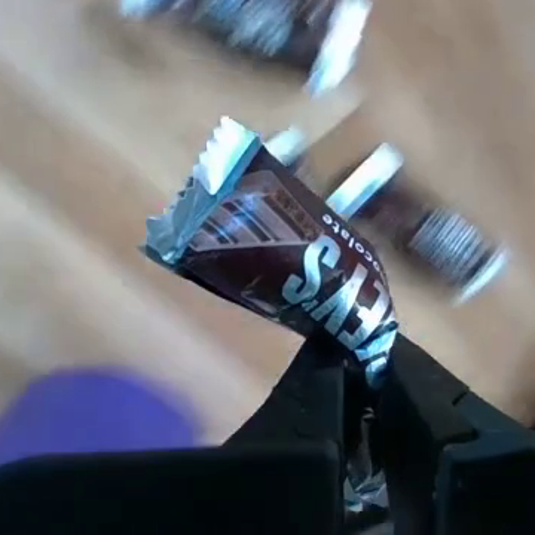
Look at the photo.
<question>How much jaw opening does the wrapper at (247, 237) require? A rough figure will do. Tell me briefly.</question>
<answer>The real width of the wrapper at (247, 237) is roughly 1 inch.</answer>
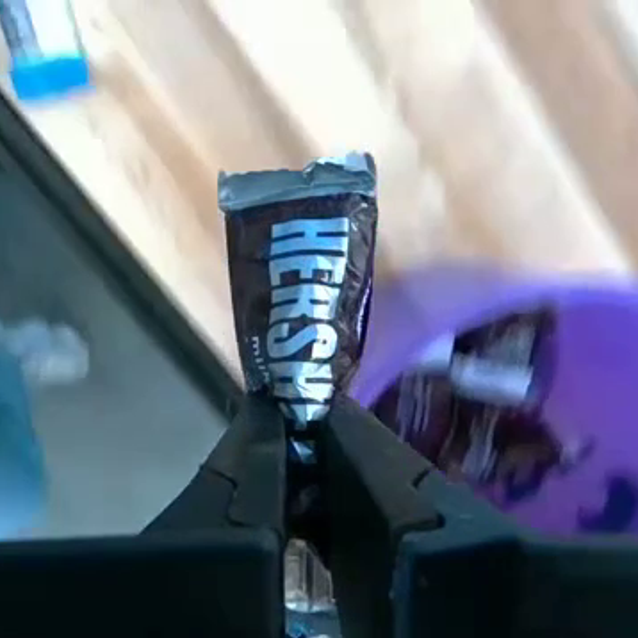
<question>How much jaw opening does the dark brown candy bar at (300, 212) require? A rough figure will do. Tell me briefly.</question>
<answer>The real width of the dark brown candy bar at (300, 212) is roughly 1 inch.</answer>
